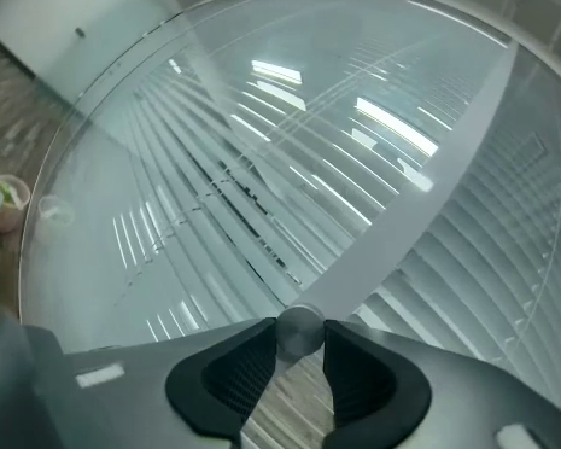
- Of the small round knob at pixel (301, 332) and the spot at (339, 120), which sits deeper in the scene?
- The spot at (339, 120).
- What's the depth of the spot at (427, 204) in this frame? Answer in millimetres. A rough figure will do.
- 115 millimetres.
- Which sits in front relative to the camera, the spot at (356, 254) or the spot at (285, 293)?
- The spot at (356, 254).
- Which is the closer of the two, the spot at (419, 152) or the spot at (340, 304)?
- The spot at (340, 304).
